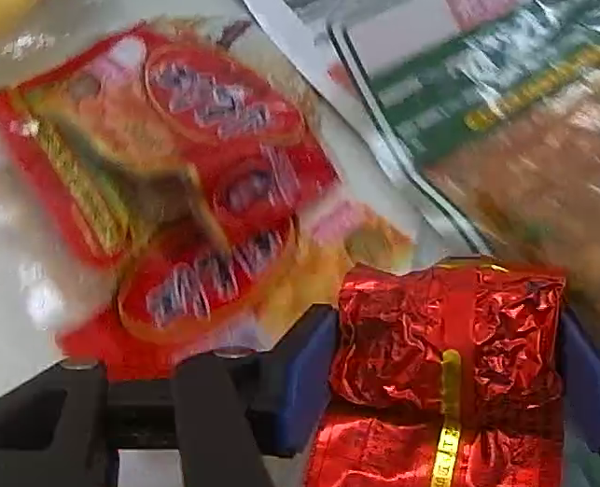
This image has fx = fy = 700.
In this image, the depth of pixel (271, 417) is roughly 10.1 centimeters.
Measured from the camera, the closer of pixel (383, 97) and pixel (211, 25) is pixel (383, 97).
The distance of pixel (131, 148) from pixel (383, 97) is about 7.7 centimeters.
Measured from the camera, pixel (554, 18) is 20.2 centimeters away.
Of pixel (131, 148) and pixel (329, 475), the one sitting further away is pixel (131, 148).
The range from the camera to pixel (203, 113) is 20.1 centimeters.
